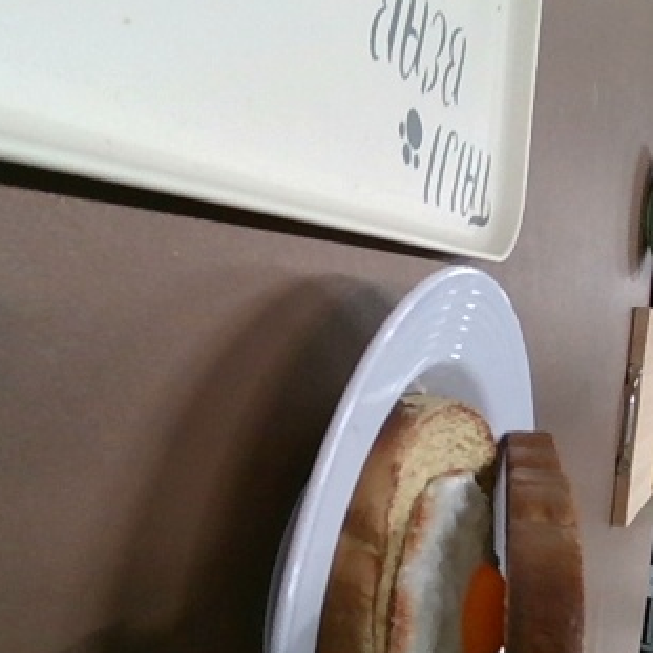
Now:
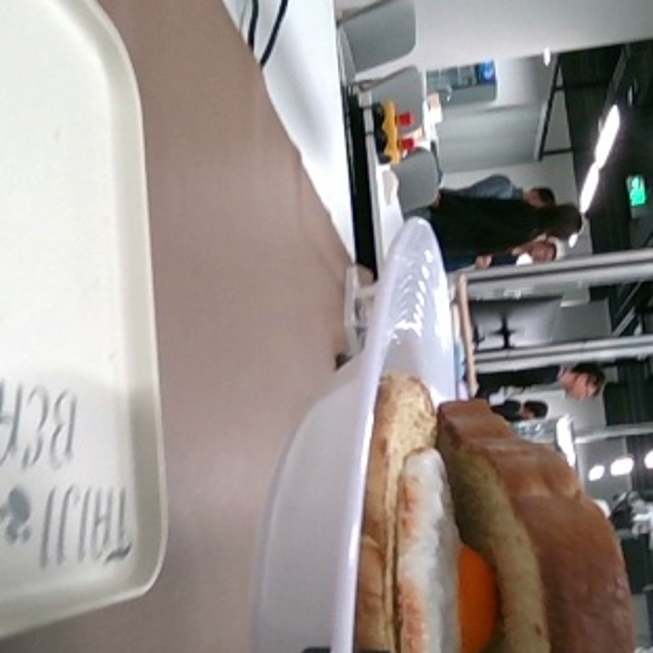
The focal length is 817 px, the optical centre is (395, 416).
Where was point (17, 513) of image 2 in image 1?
[412, 136]
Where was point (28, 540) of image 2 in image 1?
[417, 168]
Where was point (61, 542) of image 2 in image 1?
[440, 185]
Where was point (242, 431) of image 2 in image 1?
[584, 149]
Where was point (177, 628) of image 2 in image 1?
hidden
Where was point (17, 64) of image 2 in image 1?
out of view
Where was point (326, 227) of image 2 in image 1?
out of view
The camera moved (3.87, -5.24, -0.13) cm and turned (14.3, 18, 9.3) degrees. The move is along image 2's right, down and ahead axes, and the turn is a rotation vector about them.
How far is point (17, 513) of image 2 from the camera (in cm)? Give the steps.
Same point in image 1: (412, 136)
Lens distortion: small
Corrected for the turn = (412, 136) rotated by (-14.3, -18, -9.3) degrees = (124, 364)
Disparity in y = 364 − 513 = -149 px
Pixels from centre = 364 − 416 = -52 px
Depth = (focal length × move down − pixels from centre × move ahead) / disparity = (817 × (-5.24) − (-52) × (-0.13)) / (-149) = (-4281.08 − 6.76) / (-149) = -4287.84 / (-149) = 28.8 cm
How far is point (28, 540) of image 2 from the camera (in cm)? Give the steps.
Same point in image 1: (417, 168)
Lens distortion: small
Corrected for the turn = (417, 168) rotated by (-14.3, -18, -9.3) degrees = (133, 394)
Disparity in y = 394 − 540 = -146 px
Pixels from centre = 394 − 416 = -22 px
Depth = (focal length × move down − pixels from centre × move ahead) / disparity = (817 × (-5.24) − (-22) × (-0.13)) / (-146) = (-4281.08 − 2.86) / (-146) = -4283.94 / (-146) = 29.3 cm
